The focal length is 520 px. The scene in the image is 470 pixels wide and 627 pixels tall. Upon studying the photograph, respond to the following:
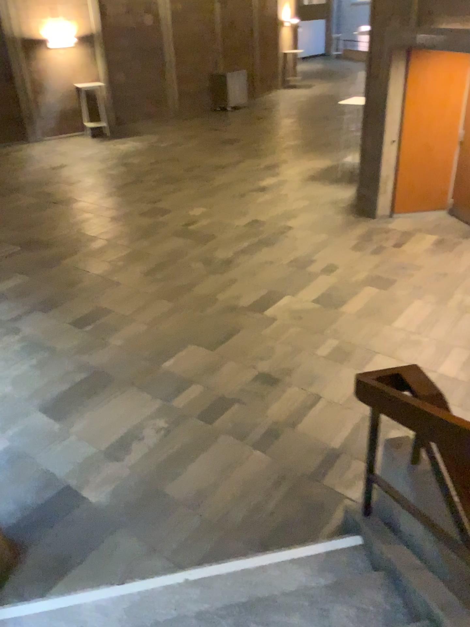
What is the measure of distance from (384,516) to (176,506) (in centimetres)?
117

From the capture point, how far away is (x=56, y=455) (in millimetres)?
3416

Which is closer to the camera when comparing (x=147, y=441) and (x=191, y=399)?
(x=147, y=441)

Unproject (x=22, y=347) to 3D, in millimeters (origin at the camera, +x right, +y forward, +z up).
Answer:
(-1877, 4598, -364)

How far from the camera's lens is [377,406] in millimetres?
2141

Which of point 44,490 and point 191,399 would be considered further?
point 191,399

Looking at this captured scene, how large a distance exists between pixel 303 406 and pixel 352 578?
1.49 metres

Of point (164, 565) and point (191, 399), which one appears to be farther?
point (191, 399)

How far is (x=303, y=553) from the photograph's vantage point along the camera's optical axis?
255cm

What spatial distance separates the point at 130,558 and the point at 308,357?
2.12m

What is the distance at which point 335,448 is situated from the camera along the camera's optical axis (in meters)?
3.36

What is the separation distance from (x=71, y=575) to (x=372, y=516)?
61.4 inches

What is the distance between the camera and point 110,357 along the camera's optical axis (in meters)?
4.40

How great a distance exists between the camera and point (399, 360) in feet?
13.7

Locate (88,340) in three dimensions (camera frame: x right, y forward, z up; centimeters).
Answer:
(-130, 464, -30)

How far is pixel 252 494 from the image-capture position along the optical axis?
10.1ft

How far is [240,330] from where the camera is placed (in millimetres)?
4648

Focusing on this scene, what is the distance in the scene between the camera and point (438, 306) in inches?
189

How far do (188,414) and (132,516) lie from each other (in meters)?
0.91

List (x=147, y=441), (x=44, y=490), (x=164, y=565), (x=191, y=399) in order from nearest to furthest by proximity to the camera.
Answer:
(x=164, y=565) → (x=44, y=490) → (x=147, y=441) → (x=191, y=399)

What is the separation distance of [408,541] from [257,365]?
6.58ft

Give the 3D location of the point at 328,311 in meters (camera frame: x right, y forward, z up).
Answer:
(0.88, 4.85, -0.04)

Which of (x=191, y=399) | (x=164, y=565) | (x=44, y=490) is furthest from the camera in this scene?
(x=191, y=399)
